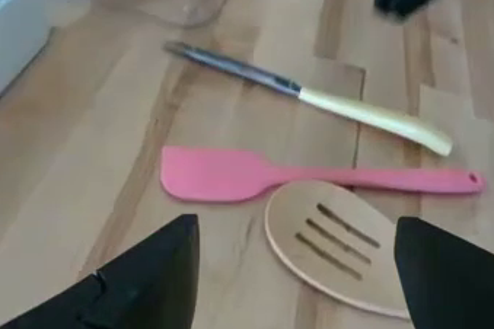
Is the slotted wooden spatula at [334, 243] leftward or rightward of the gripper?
right

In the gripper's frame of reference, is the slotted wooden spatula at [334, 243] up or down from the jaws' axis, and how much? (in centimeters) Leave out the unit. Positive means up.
-8.2

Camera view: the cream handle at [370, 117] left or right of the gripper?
right

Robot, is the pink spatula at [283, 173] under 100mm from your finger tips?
no

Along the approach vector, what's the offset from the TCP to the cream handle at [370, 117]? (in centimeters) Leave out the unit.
21.6

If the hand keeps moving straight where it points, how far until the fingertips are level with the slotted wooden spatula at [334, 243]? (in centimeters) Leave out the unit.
13.3

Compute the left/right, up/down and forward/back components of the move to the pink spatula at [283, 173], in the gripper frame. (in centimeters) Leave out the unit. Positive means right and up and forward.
(0.5, -5.5, 17.0)

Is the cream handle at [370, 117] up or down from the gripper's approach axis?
down

